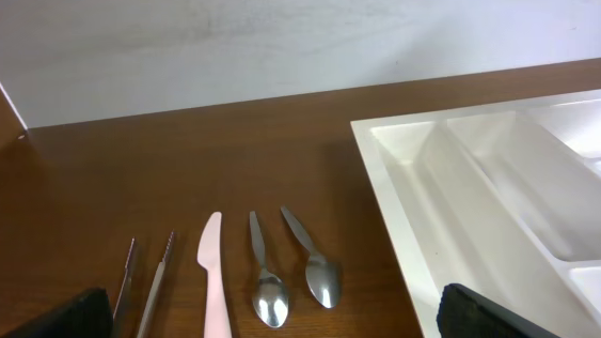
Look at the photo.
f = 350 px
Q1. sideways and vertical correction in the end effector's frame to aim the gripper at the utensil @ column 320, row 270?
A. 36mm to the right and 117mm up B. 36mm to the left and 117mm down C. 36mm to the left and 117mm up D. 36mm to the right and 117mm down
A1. D

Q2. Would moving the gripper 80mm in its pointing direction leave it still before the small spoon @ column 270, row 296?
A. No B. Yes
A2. B

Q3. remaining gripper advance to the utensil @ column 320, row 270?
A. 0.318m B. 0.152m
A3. B

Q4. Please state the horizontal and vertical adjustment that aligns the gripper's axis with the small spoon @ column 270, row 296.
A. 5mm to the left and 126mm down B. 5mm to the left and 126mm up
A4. A

